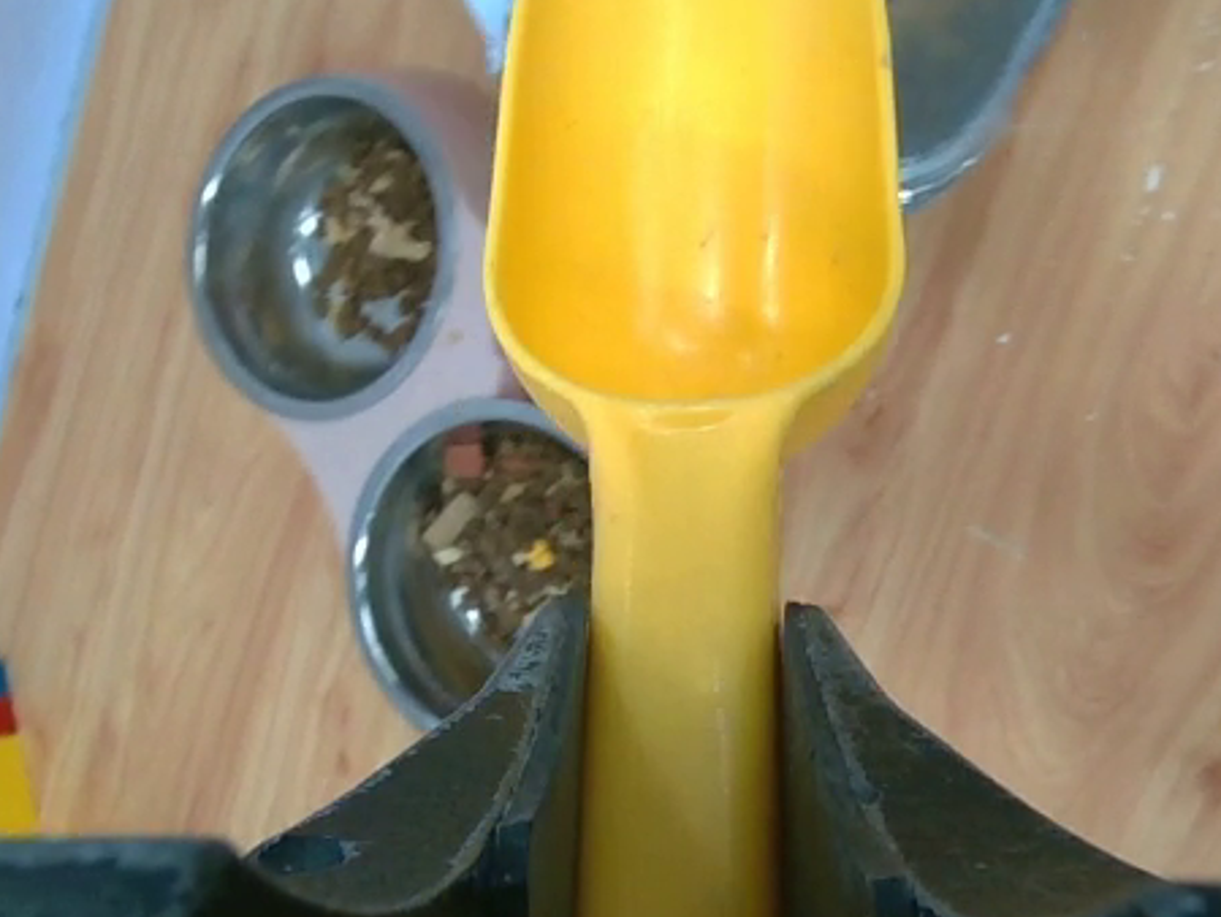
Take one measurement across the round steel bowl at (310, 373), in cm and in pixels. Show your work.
Actual size ≈ 13.3 cm
Edges: (325, 77), (325, 419)
Size in the image = 419 - 77 = 342 px
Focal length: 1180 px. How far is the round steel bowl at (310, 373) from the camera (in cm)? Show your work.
Distance = focal length × actual size / size in the image = 1180 × 13.3 / 342 = 45.9 cm
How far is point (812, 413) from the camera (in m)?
0.154
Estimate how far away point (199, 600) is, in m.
0.558
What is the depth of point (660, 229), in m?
0.172
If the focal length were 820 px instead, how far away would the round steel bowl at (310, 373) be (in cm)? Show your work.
Distance = focal length × actual size / size in the image = 820 × 13.3 / 342 = 31.9 cm
